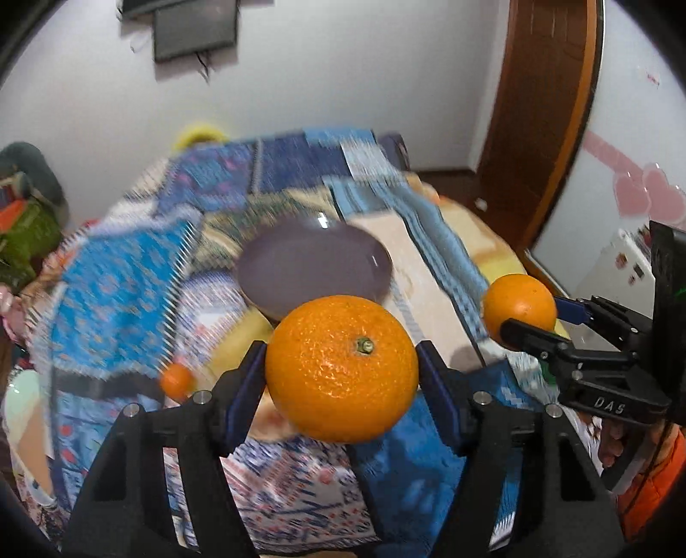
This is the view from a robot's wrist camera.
* **pixel x=367, y=382 depth from viewpoint:** 8.4 centimetres
* **distance camera to pixel x=501, y=330:** 15.2 centimetres
* **pixel x=367, y=382–pixel x=303, y=101 distance:** 146.1 centimetres
* **pixel x=245, y=476 distance from viewpoint:** 15.6 centimetres
* **pixel x=296, y=444 depth estimate:** 18.5 centimetres
* **pixel x=198, y=349 z distance from camera:** 23.9 centimetres
* **pixel x=303, y=101 camera depth:** 116.1 centimetres
* **pixel x=122, y=265 distance from lens:** 27.3 centimetres
